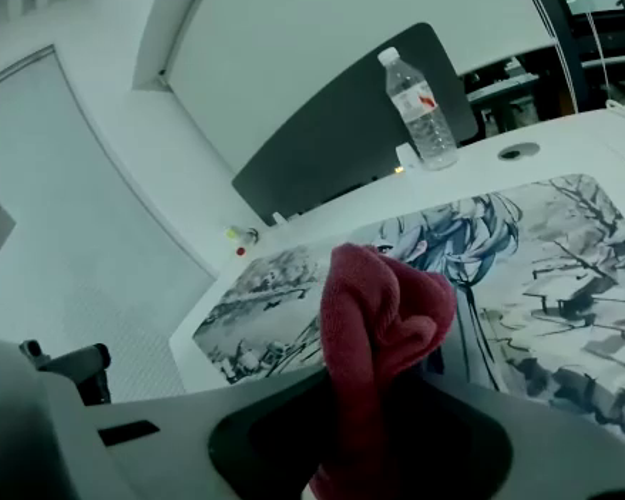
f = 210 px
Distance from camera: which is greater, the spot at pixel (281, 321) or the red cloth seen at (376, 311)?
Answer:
spot at pixel (281, 321)
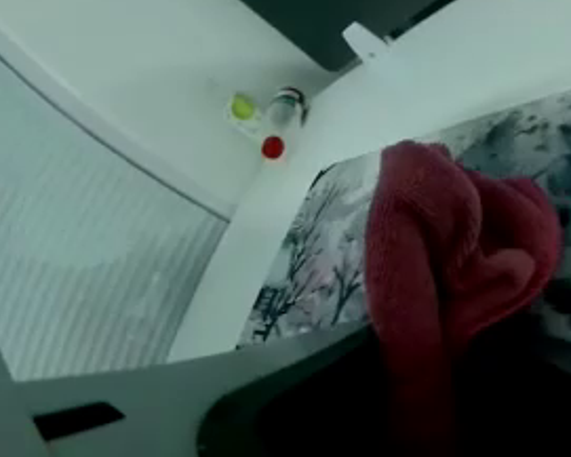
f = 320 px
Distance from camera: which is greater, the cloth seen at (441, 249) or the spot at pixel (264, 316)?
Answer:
spot at pixel (264, 316)
